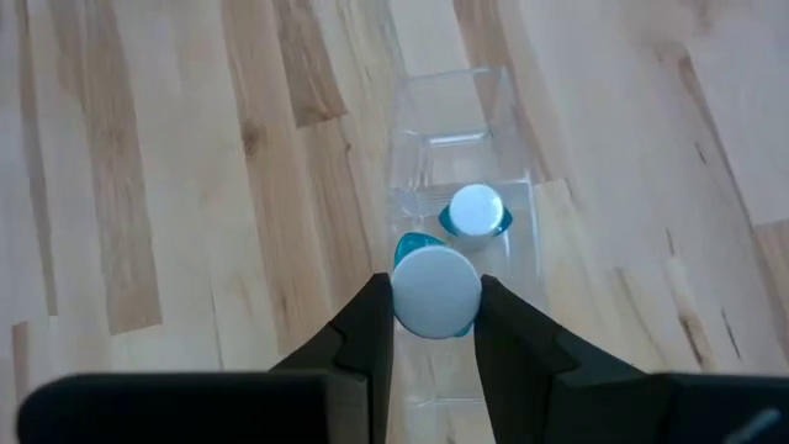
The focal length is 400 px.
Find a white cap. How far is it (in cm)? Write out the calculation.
Location: (437, 285)
Edges: (437, 246), (437, 338)
Apparent span = 338 - 246 = 92 px
Actual span: about 2.2 cm
Depth = focal length * actual span / apparent span = 400 * 2.2 / 92 = 9.6 cm
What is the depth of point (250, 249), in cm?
29.1
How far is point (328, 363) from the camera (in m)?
0.061
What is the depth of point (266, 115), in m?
0.301
